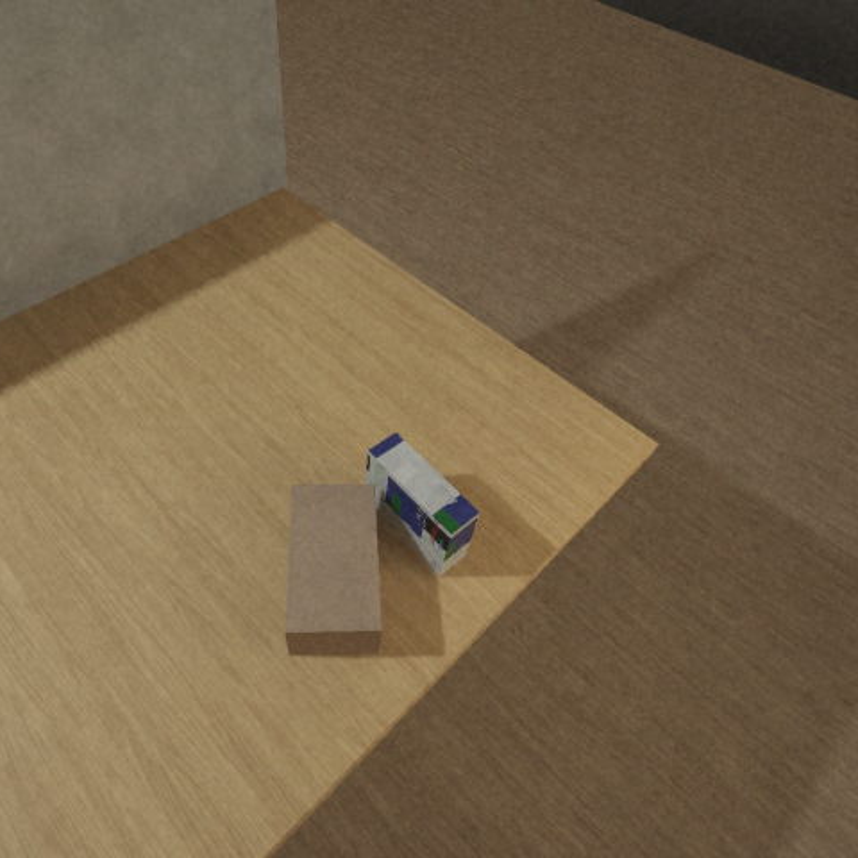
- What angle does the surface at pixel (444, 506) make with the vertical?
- Roughly 90 degrees
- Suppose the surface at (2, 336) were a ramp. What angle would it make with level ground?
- Roughly 0 degrees
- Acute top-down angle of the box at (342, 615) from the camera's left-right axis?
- Roughly 85 degrees
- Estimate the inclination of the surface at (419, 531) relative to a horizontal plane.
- Roughly 90 degrees
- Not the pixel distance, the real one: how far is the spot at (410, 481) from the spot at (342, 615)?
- Roughly 17 cm
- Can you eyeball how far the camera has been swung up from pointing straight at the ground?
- Roughly 38 degrees
